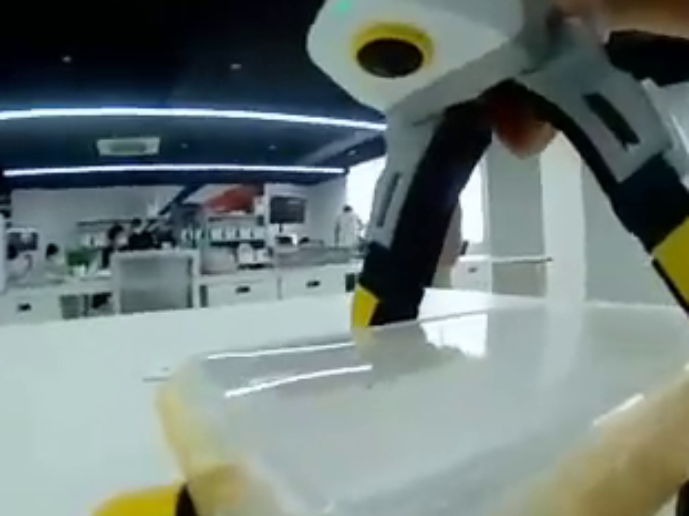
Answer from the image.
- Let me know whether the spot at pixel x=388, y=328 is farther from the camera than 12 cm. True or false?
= true
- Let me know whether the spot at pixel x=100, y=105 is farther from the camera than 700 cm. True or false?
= false
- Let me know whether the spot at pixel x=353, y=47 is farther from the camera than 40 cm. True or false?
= false
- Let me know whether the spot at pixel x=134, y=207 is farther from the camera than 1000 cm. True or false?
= false
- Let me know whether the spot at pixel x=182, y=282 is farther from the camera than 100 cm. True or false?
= true
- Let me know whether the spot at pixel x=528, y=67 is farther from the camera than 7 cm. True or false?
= true
